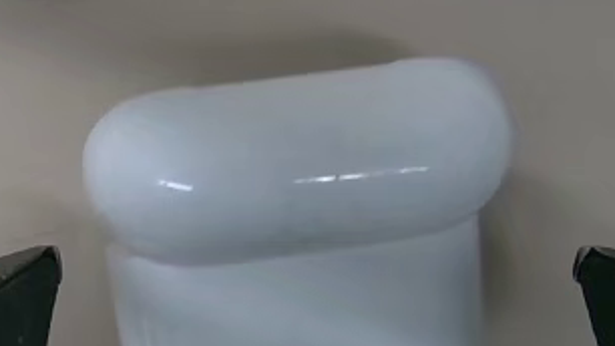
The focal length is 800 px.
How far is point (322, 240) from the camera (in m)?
0.10
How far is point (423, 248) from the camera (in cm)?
10.1
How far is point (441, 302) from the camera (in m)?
0.10
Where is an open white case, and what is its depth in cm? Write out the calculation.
Pixel: (292, 260)
Edges: (111, 279), (478, 232)
Size in the image = sqrt((478 - 111)^2 + (279 - 232)^2) = 370 px
Real size: about 4.8 cm
Distance = focal length * real size / size in the image = 800 * 4.8 / 370 = 10.4 cm
